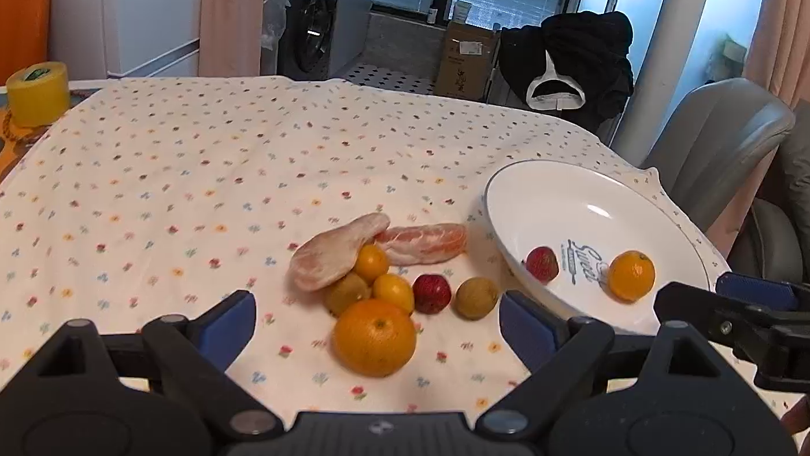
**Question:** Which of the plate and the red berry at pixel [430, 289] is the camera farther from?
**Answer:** the plate

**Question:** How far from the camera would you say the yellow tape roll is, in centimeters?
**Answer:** 34.6 centimeters

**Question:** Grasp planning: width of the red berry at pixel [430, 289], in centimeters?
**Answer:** 2.3 centimeters

